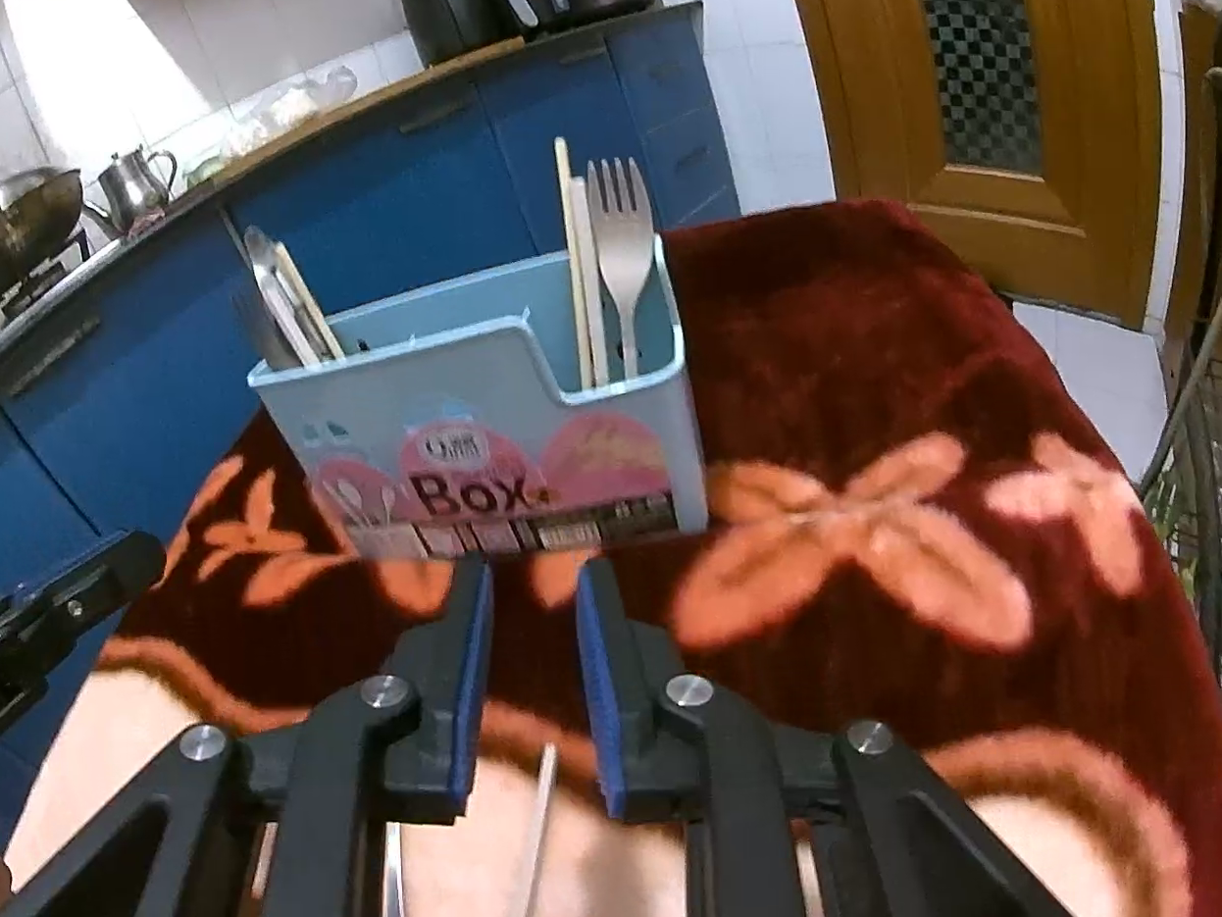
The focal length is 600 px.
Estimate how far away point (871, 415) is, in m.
0.263
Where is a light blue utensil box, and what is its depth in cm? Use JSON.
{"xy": [454, 432], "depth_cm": 23.8}
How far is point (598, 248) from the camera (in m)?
0.245
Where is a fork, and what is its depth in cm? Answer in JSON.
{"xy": [617, 197], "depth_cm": 23.3}
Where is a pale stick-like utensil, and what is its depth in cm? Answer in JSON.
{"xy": [519, 914], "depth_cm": 14.2}
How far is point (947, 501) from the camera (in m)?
0.202
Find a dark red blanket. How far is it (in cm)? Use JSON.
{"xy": [928, 547], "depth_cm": 19.0}
